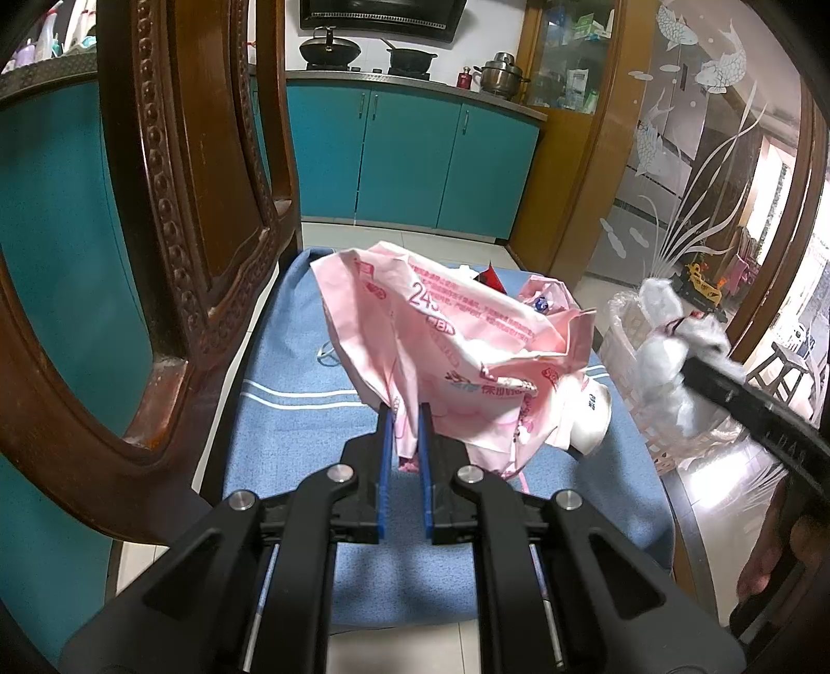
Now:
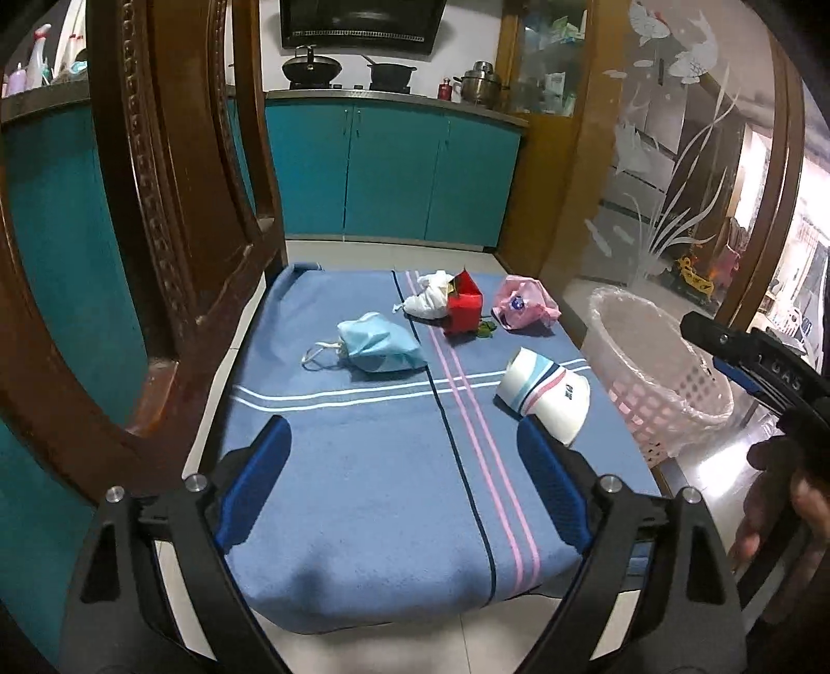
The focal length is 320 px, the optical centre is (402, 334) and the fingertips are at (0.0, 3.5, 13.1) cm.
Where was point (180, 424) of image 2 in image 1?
[188, 431]
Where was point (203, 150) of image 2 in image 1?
[220, 126]
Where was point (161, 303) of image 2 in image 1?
[168, 293]
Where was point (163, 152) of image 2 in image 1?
[177, 124]
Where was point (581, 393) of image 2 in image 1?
[603, 403]
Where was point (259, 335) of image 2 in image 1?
[272, 325]
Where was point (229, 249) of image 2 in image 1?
[244, 233]
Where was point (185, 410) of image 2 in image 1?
[194, 414]
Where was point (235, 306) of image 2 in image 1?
[249, 295]
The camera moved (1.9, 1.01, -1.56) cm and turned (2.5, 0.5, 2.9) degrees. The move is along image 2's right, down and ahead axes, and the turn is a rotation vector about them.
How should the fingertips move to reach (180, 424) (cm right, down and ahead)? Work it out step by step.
Match in image 1: (188, 431)
Lens distortion: large, but it has little effect on this depth
Without the rotation = (188, 431) rotated by (-2.5, -0.5, -2.9) degrees = (186, 458)
Parallax in y = 458 - 424 = 34 px
Pixels from centre = 458 - 334 = 124 px
Depth = (focal length * move down - pixels from centre * move ahead) / parallax = (320 * 1.01 - 124 * (-1.56)) / 34 = (323.2 - (-193.44)) / 34 = 516.64 / 34 = 15.2 cm
Right of the camera: about -13.3 cm
Down from the camera: about 5.4 cm
Offset = (right, down, depth) - fingertips = (-13.3, 5.4, 15.2) - (0.0, 3.5, 13.1) = (-13.3, 1.9, 2.1) cm
Between the fingers? no
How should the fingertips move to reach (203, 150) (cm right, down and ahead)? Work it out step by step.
Match in image 1: (220, 126)
Lens distortion: too large to triangulate
Estimated depth: about 19.0 cm
Right of the camera: about -16.2 cm
Down from the camera: about -15.1 cm
Offset = (right, down, depth) - fingertips = (-16.2, -15.1, 19.0) - (0.0, 3.5, 13.1) = (-16.2, -18.6, 5.9) cm
Between the fingers? no
